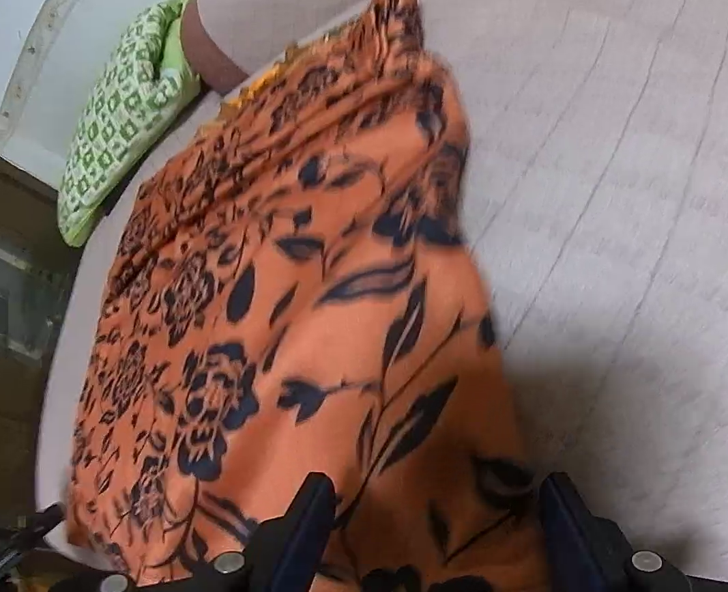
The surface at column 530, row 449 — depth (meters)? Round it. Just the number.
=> 0.11
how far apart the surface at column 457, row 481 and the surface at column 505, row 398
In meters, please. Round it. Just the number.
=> 0.03
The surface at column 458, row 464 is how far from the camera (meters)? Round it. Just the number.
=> 0.11
